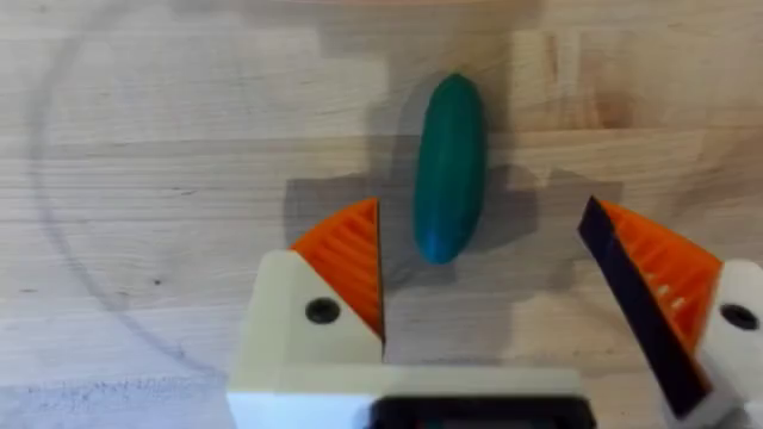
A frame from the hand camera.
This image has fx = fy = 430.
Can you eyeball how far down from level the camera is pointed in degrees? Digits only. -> 70
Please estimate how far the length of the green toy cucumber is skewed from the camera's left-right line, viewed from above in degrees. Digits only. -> 86
